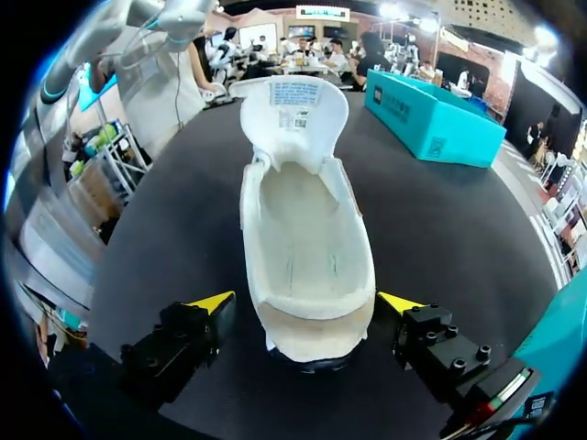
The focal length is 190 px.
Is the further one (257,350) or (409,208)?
(409,208)

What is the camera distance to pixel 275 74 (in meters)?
1.04

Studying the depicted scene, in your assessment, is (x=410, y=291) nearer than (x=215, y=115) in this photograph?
Yes

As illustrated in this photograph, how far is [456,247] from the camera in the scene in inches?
8.35

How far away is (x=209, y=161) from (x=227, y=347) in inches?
13.59

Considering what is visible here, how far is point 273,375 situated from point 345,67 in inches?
138.80

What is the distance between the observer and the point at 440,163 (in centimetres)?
34.0

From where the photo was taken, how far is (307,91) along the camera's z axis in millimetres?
112

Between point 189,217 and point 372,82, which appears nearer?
point 189,217

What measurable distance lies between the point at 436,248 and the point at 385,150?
0.776ft

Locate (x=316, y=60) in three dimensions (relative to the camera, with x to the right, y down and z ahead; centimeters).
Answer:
(13.1, -208.4, 176.5)

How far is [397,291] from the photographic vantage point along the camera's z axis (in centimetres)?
18.5

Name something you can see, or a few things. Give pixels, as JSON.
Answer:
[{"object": "shoe", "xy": [303, 230]}]

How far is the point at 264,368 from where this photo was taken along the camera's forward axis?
142 mm

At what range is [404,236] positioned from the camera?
0.750 ft

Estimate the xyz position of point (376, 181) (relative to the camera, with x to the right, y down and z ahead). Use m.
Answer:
(0.114, -0.073, 0.295)

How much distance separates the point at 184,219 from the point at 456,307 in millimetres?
392

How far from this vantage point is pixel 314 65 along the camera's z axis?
181.9cm
